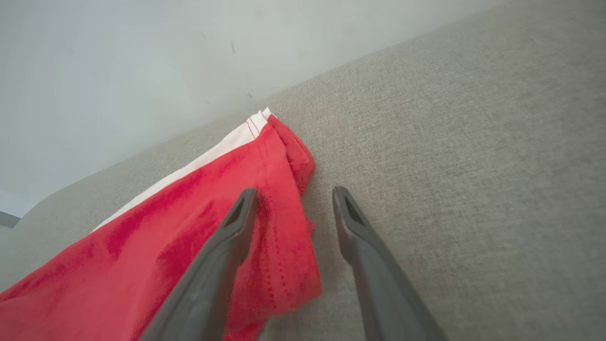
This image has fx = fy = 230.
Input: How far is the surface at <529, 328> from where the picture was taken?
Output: approx. 6.3 centimeters
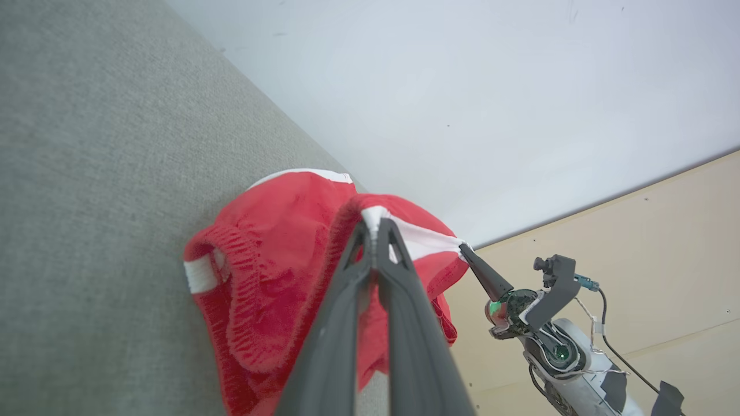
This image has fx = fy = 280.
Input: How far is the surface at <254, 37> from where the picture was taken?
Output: approx. 43.1 centimeters
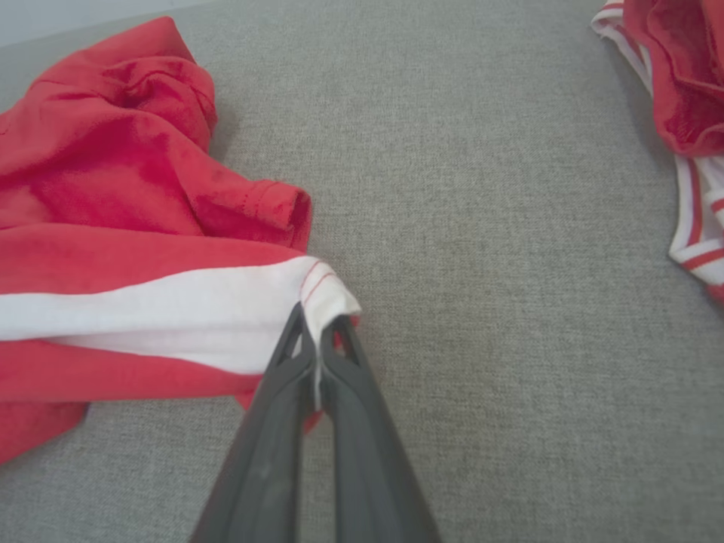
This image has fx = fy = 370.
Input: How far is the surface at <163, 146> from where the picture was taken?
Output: approx. 12.8 centimeters
